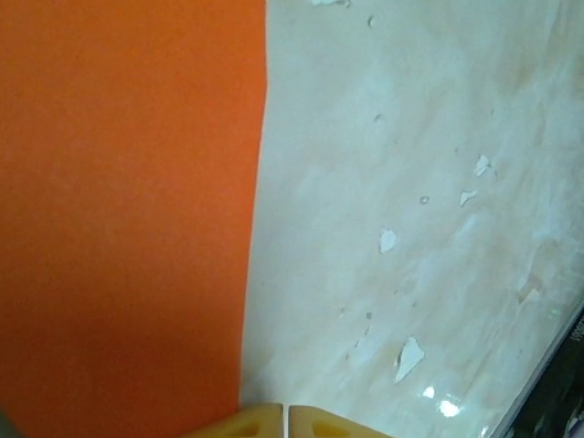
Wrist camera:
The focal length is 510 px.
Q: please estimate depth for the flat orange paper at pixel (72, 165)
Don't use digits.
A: Six centimetres
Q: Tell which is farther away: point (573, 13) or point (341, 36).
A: Point (573, 13)
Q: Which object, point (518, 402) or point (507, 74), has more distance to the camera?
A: Point (518, 402)
